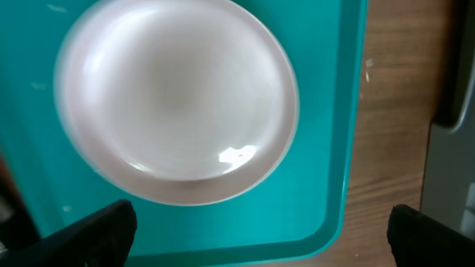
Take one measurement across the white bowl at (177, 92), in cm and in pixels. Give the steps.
Real size: about 20.3 cm
Opposite edges: (56, 94), (297, 94)
Size in the image = 297 - 56 = 241 px
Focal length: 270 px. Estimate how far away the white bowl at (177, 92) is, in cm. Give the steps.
Depth = focal length * real size / size in the image = 270 * 20.3 / 241 = 22.7 cm
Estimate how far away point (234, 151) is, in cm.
24.9
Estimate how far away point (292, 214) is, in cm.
29.1
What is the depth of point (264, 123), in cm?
24.1
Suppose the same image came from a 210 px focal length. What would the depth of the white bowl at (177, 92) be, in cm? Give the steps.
Depth = focal length * real size / size in the image = 210 * 20.3 / 241 = 17.7 cm
